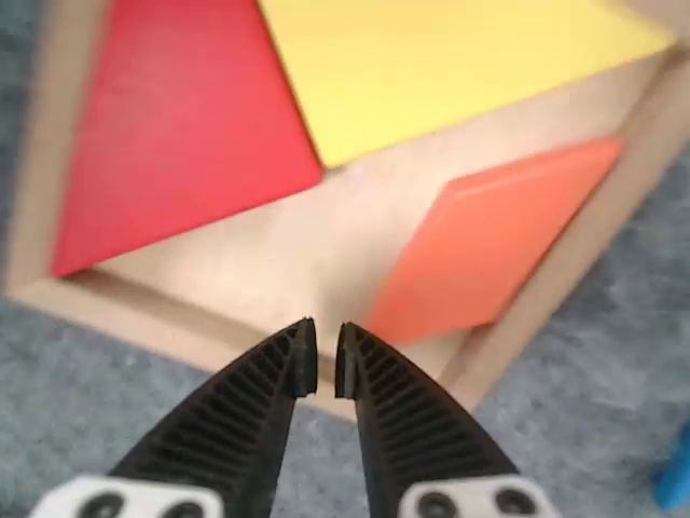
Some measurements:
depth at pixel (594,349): 5.1 in
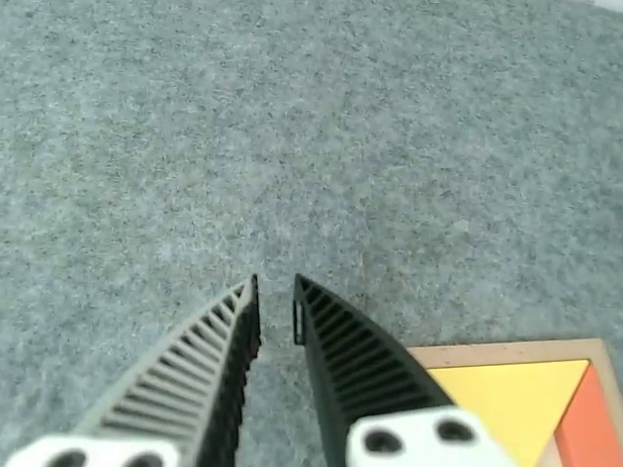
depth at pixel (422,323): 8.8 in
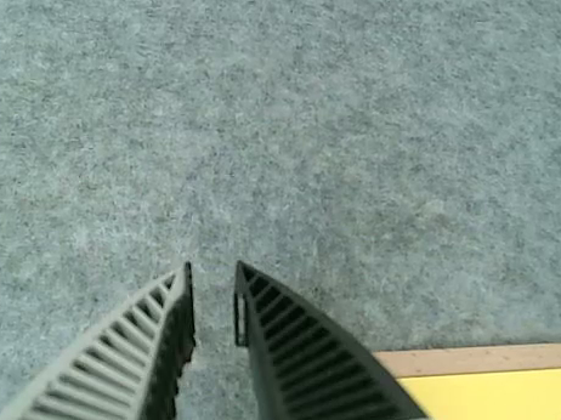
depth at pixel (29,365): 7.5 in
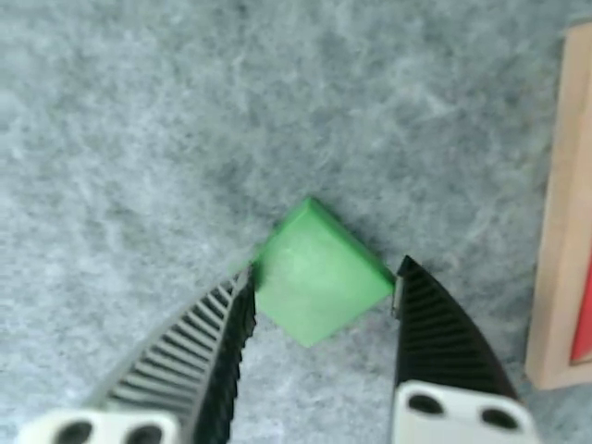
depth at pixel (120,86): 3.8 in
